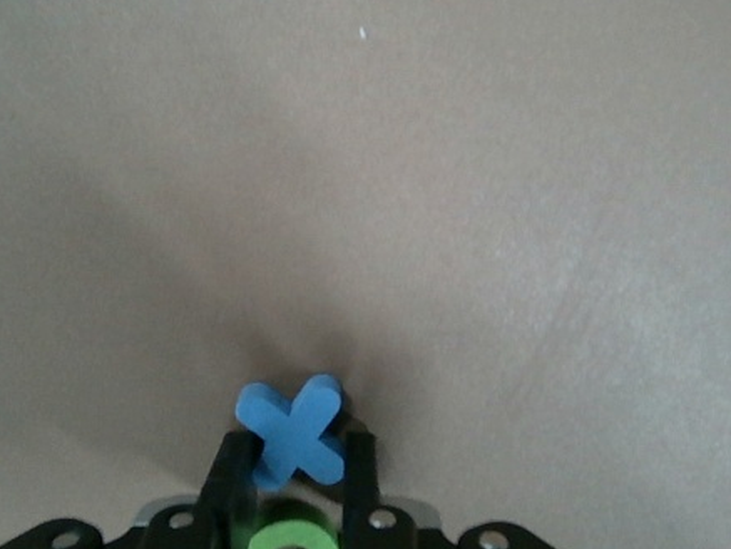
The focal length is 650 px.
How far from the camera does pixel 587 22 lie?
0.14 m

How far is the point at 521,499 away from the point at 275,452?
2.49 inches

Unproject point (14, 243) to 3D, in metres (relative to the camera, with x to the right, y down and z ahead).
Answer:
(-0.080, -0.007, 0.143)

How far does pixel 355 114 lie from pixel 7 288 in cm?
8.9

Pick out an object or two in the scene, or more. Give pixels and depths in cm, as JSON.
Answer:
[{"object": "blue X-shaped letter", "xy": [295, 432], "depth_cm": 14.4}]

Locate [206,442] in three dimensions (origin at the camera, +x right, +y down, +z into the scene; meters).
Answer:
(-0.038, 0.040, 0.155)

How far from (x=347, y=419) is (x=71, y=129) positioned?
9.1 centimetres

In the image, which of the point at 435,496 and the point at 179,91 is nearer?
the point at 179,91

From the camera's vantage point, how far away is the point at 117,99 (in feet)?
0.45

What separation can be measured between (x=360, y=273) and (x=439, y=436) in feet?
0.14

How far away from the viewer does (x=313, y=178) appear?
144 mm

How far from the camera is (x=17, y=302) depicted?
146 mm

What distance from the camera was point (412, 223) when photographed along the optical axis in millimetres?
147

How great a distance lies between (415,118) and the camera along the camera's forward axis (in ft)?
0.47

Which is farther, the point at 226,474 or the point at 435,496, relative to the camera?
the point at 435,496

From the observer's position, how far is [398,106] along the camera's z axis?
142 mm

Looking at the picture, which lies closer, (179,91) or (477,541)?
(477,541)

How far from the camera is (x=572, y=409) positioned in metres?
0.16
